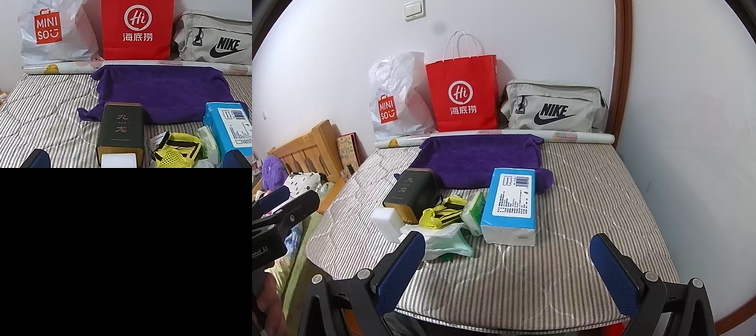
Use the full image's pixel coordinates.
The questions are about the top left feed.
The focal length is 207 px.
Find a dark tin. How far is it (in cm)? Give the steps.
Location: (120, 127)
Edge pixels: (98, 133), (144, 135)
Size in pixels = √((144 - 98)² + (135 - 133)²) = 46 px
Actual size ≈ 7.9 cm
Depth = focal length × actual size / size in pixels = 207 × 7.9 / 46 = 35.6 cm
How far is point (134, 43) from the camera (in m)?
0.66
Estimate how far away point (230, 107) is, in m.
0.43
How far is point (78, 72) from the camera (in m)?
0.62
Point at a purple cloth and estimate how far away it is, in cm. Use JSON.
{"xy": [160, 89], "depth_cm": 56.4}
